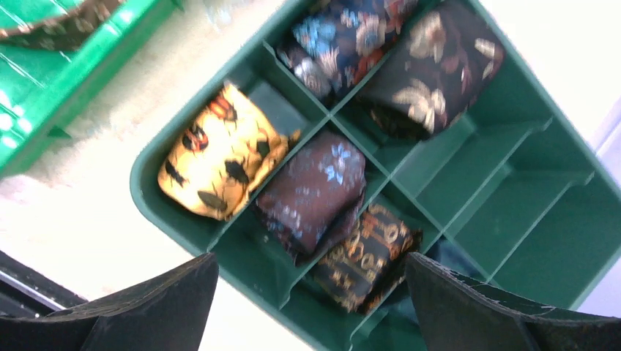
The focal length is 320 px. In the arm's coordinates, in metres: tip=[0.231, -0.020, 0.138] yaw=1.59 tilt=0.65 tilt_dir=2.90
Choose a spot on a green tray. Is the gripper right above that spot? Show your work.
Green tray: at (65, 74)
Going straight down, the gripper lands at: (297, 232)
Offset right in the picture: about -0.128 m
Offset up in the picture: about 0.092 m
Picture right, in the arm's axes = (cos(yaw), sin(yaw)) = (cos(1.59), sin(1.59)) = (-0.019, 1.000)
Picture up, in the arm's axes = (-sin(yaw), cos(yaw)) = (-1.000, -0.019)
Move = offset right * picture right + offset up * picture up = -0.128 * (-0.019, 1.000) + 0.092 * (-1.000, -0.019) = (-0.090, -0.130) m
Goal = tip + move = (0.231, -0.020) + (-0.090, -0.130) = (0.141, -0.150) m
Distance to move = sqrt((-0.090)^2 + (-0.130)^2) = 0.158 m
Lined up (within 0.02 m)? 0.158 >= 0.02, so no
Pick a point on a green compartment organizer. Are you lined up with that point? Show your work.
Green compartment organizer: at (503, 186)
Going straight down, the gripper lands at: (297, 232)
Offset right in the picture: about 0.210 m
Offset up in the picture: about 0.013 m
Picture right, in the arm's axes = (cos(yaw), sin(yaw)) = (cos(1.59), sin(1.59)) = (-0.019, 1.000)
Picture up, in the arm's axes = (-sin(yaw), cos(yaw)) = (-1.000, -0.019)
Move = offset right * picture right + offset up * picture up = 0.210 * (-0.019, 1.000) + 0.013 * (-1.000, -0.019) = (-0.017, 0.210) m
Goal = tip + move = (0.231, -0.020) + (-0.017, 0.210) = (0.214, 0.190) m
Distance to move = sqrt((-0.017)^2 + 0.210^2) = 0.211 m
Lined up (within 0.02 m)? 0.211 >= 0.02, so no
